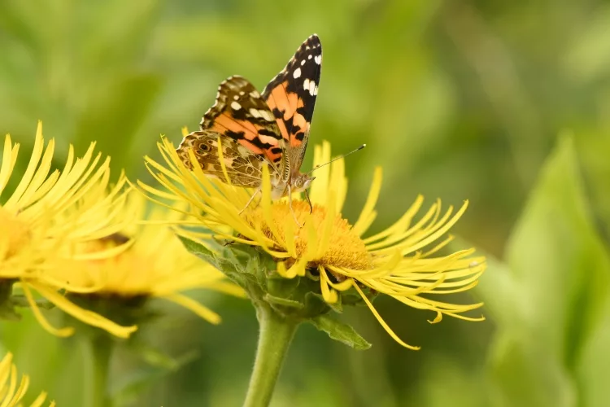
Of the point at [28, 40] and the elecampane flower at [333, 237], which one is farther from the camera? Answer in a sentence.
The point at [28, 40] is the more distant one.
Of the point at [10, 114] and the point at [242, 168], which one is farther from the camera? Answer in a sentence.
The point at [10, 114] is the more distant one.
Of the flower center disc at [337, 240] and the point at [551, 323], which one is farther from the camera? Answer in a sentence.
The point at [551, 323] is the more distant one.
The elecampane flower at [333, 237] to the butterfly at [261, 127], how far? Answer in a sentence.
It's about 3cm.
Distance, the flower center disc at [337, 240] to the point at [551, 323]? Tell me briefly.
roughly 7cm
